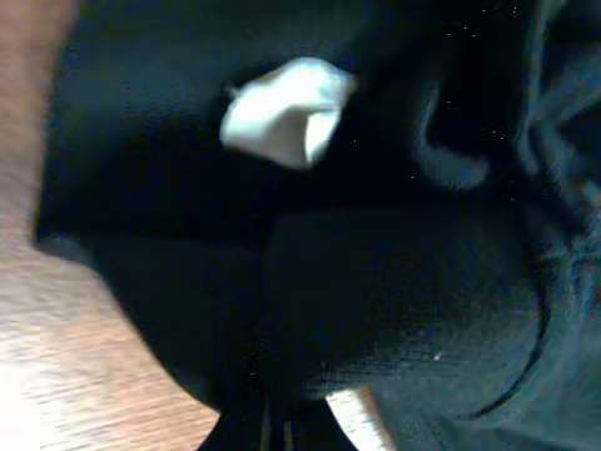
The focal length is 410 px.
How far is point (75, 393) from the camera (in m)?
0.12
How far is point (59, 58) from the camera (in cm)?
9.8
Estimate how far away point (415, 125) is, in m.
0.11
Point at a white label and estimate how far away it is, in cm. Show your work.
Position in the image: (287, 114)
Endpoints: (230, 89), (337, 123)
Span in the image = sqrt((337 - 230)^2 + (123 - 89)^2) = 112 px
True span ≈ 3.1 cm
Distance from the camera = focal length * true span / span in the image = 410 * 3.1 / 112 = 11.3 cm
